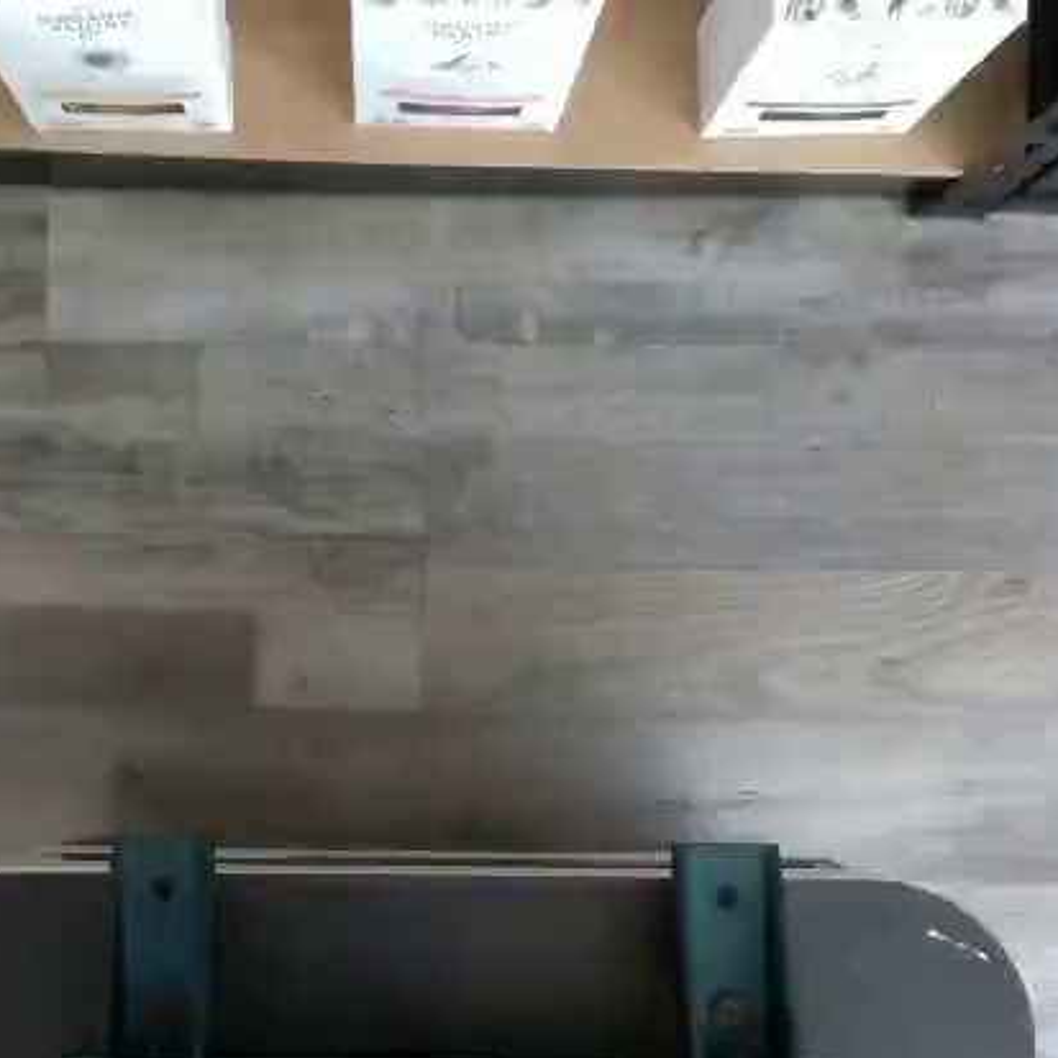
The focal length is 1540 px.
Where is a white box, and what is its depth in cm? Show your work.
Location: (787, 65)
Endpoints: (700, 67), (972, 67)
Size in the image = 972 - 700 = 272 px
Physical size ≈ 14.9 cm
Distance from the camera = focal length · physical size / size in the image = 1540 · 14.9 / 272 = 84.4 cm
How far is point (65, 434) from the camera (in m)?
0.999
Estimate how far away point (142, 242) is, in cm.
100.2
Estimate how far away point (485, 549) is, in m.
0.991
